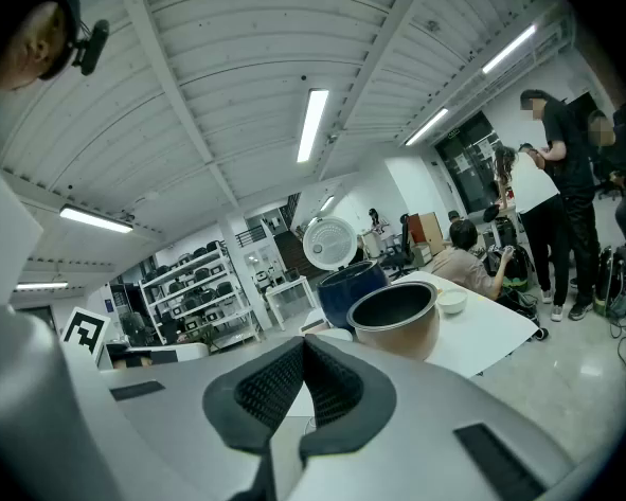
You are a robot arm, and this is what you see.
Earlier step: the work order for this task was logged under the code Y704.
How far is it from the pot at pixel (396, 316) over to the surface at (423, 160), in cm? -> 476 cm
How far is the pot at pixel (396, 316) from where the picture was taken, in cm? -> 43 cm
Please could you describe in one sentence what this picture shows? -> A wide-angle view past a gripper's dark jaws shows two large pots and a small bowl at a table, with shelves on the left and several people on the right of a bright room.
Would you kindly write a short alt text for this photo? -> A gripper's view of pots and a bowl on a table in a busy indoor workspace.
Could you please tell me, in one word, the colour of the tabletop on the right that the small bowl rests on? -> White
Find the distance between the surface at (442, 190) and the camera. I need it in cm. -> 346 cm
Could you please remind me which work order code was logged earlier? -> The work order code logged earlier was Y704.
